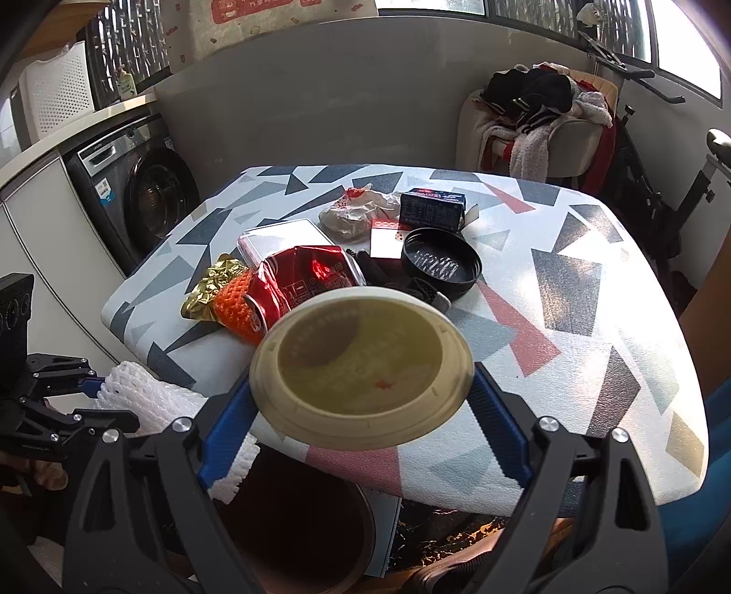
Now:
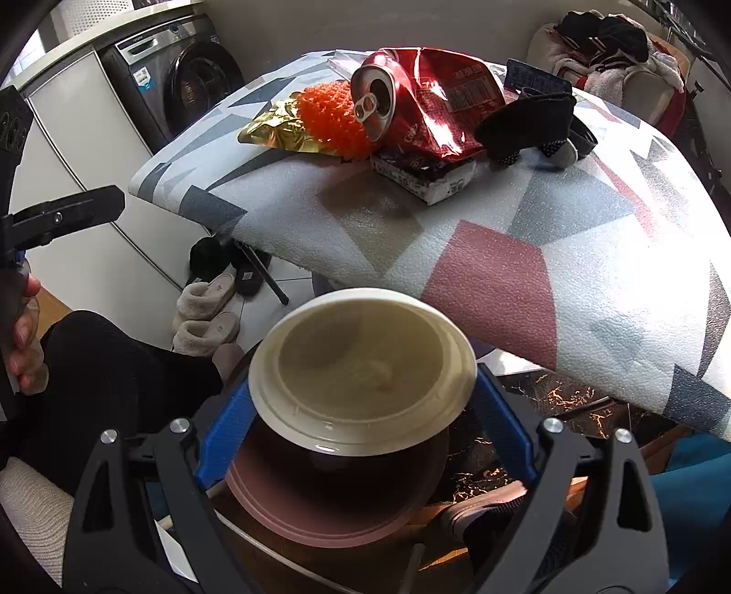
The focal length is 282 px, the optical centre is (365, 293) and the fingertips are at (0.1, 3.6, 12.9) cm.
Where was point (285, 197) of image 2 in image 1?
[220, 373]
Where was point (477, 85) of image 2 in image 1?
[338, 283]
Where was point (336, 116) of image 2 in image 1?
[240, 320]
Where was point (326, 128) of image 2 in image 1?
[236, 329]
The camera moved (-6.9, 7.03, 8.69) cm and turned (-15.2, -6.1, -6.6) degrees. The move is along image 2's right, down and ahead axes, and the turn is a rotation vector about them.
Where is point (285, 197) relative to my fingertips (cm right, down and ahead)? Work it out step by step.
In image 1: (220, 373)
Lens distortion: too large to triangulate
Estimated depth ≈ 20.7 cm
Right of the camera ≈ -6.3 cm
Down from the camera ≈ -7.5 cm
Offset = (right, down, depth) - fingertips = (-6.3, -7.5, 20.7) - (0.1, 3.6, 12.9) = (-6.4, -11.1, 7.8) cm
Would closing now pinch that exact spot? no
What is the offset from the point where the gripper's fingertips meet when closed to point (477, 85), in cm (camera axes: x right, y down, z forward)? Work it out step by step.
In image 1: (338, 283)
Lens distortion: too large to triangulate
Estimated depth ≈ 14.3 cm
Right of the camera ≈ 7.7 cm
Down from the camera ≈ -14.3 cm
Offset = (right, down, depth) - fingertips = (7.7, -14.3, 14.3) - (0.1, 3.6, 12.9) = (7.6, -17.9, 1.4) cm
Would closing now pinch that exact spot? no
